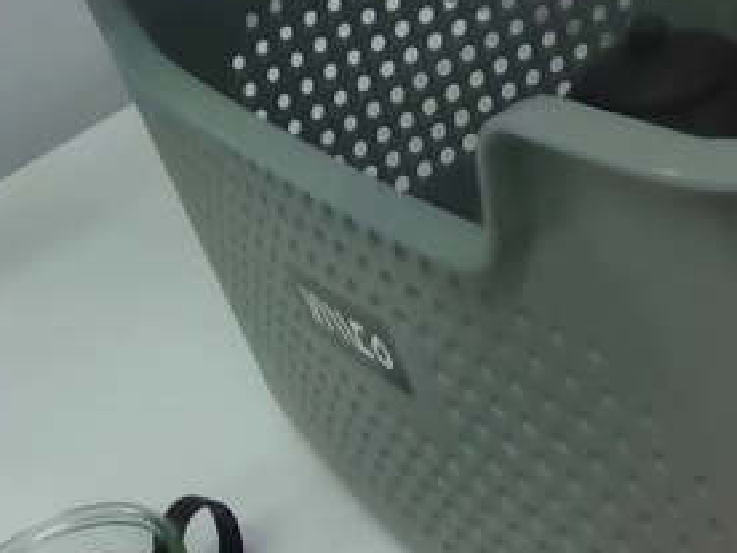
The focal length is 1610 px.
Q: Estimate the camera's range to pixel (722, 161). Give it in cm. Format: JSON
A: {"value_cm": 22.1}
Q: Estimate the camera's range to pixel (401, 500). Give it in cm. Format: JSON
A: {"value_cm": 42.7}
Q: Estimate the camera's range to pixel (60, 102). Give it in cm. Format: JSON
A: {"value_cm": 88.3}
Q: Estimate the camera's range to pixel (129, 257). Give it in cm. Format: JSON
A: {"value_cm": 69.0}
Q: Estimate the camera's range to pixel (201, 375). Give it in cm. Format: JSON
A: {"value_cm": 59.1}
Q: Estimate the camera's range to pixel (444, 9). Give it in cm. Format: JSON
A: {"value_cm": 57.1}
